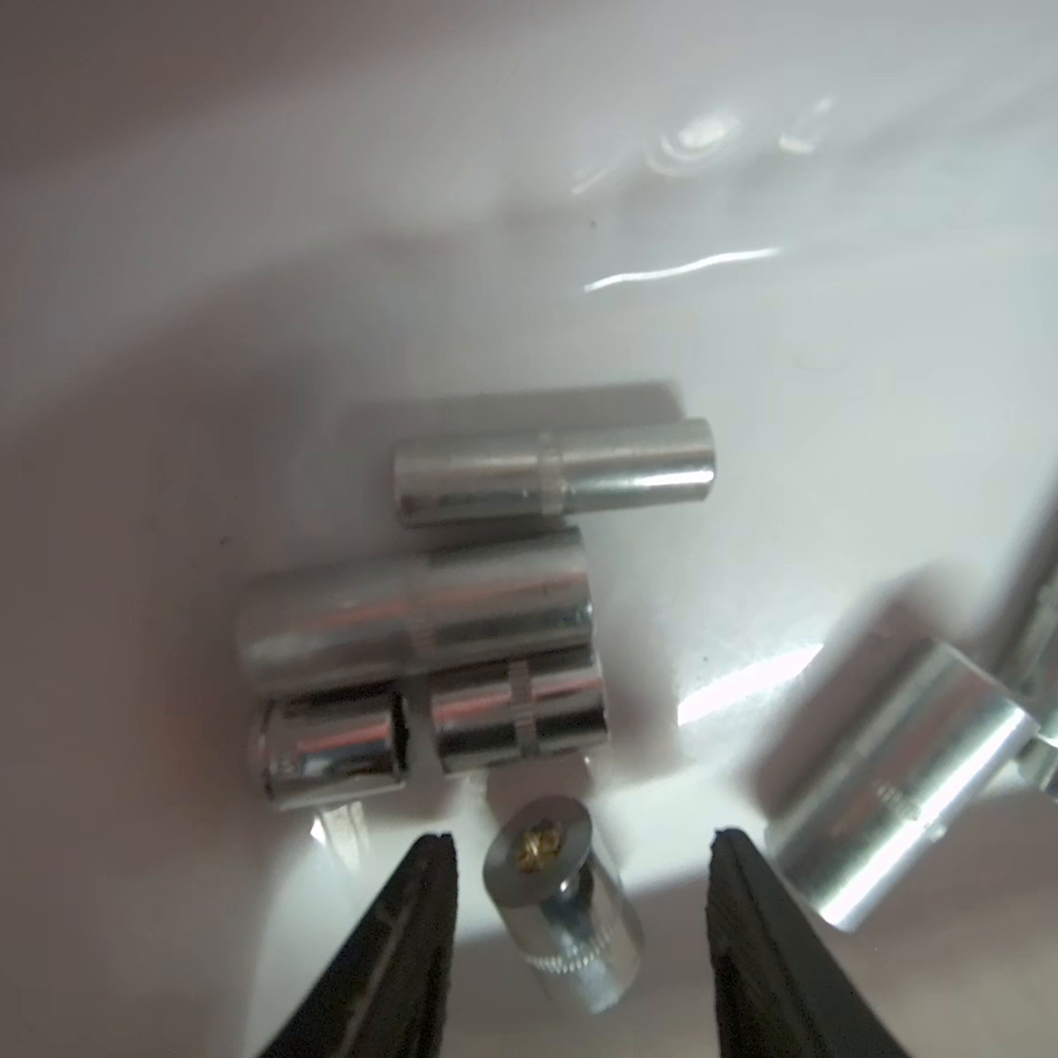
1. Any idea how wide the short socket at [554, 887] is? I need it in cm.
Best guess: 1.9 cm.
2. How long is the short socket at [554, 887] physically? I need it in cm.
Approximately 3.7 cm.
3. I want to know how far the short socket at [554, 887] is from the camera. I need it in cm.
Its depth is about 9.3 cm.
